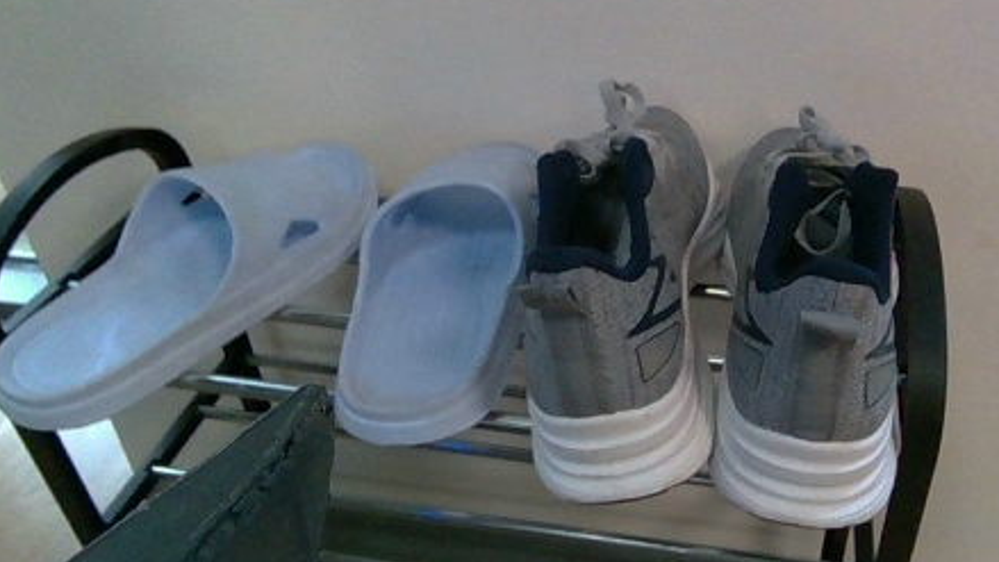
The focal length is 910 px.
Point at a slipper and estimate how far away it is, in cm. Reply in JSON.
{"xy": [274, 237], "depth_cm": 51.0}
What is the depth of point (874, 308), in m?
0.36
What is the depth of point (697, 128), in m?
0.57
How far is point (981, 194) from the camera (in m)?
0.57
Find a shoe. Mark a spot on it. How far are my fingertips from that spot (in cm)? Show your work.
Where the fingertips would meet: pixel (706, 416), depth ~ 10.0 cm
Shoe: pixel (804, 453), depth ~ 38.4 cm
Forward = object depth - fingertip depth = 38.4 - 10.0 = 28.4 cm
Right of the fingertips ~ 6.4 cm
Down from the fingertips ~ 8.0 cm
Total distance = sqrt(forward**2 + right**2 + down**2) = sqrt(28.4**2 + 6.4**2 + 8.0**2) = 30.2 cm
